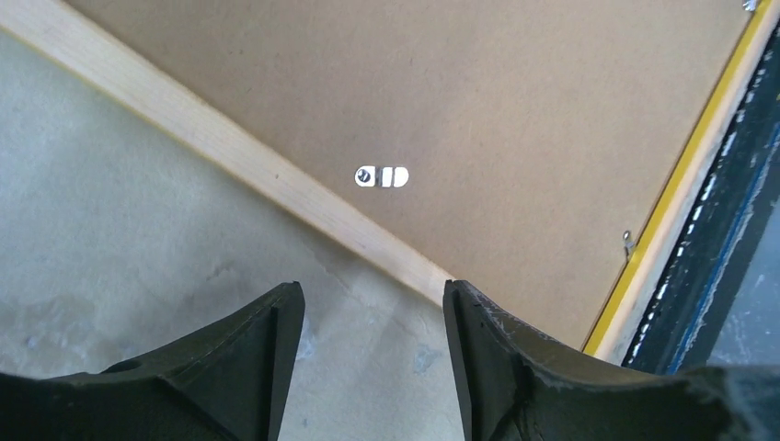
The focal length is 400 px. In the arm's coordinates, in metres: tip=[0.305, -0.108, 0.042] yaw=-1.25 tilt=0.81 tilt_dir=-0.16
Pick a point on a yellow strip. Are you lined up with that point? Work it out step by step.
Yellow strip: pixel (716, 100)
Where the gripper would land if lowered straight down: (346, 271)
Offset right in the image: about 0.281 m
Offset up in the image: about 0.098 m
Image right, in the arm's axes = (cos(yaw), sin(yaw)) = (cos(-1.25), sin(-1.25)) = (0.315, -0.949)
Image up, in the arm's axes = (-sin(yaw), cos(yaw)) = (0.949, 0.315)
Move = offset right * image right + offset up * image up = 0.281 * (0.315, -0.949) + 0.098 * (0.949, 0.315) = (0.182, -0.236) m
Target = tip + move = (0.305, -0.108) + (0.182, -0.236) = (0.487, -0.344) m
Distance to move = sqrt(0.182^2 + (-0.236)^2) = 0.298 m
Lined up (within 0.02 m)? 0.298 >= 0.02, so no
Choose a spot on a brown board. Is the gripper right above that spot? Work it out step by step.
Brown board: pixel (532, 100)
Where the gripper would land if lowered straight down: (346, 271)
Offset right in the image: about 0.098 m
Offset up in the image: about 0.081 m
Image right, in the arm's axes = (cos(yaw), sin(yaw)) = (cos(-1.25), sin(-1.25)) = (0.315, -0.949)
Image up, in the arm's axes = (-sin(yaw), cos(yaw)) = (0.949, 0.315)
Move = offset right * image right + offset up * image up = 0.098 * (0.315, -0.949) + 0.081 * (0.949, 0.315) = (0.108, -0.067) m
Target = tip + move = (0.305, -0.108) + (0.108, -0.067) = (0.413, -0.175) m
Distance to move = sqrt(0.108^2 + (-0.067)^2) = 0.127 m
Lined up (within 0.02 m)? 0.127 >= 0.02, so no
